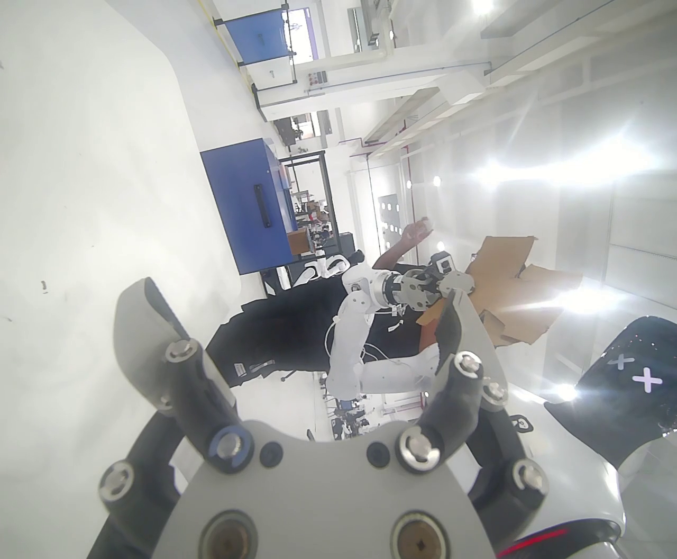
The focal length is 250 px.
| depth order the point at [190, 424] vs the point at [470, 189] - farther | the point at [470, 189] |
| farther one between the point at [67, 200] and the point at [493, 478] | the point at [67, 200] |
| distance from the point at [190, 424] to the point at [470, 189] | 699.7 cm |
| the point at [191, 136] observed depth | 60.4 cm |
| the point at [339, 172] to the point at [493, 478] dist | 821.9 cm |
| camera depth of the point at [339, 172] | 760.5 cm |
| the point at [339, 185] camera distance | 764.0 cm |
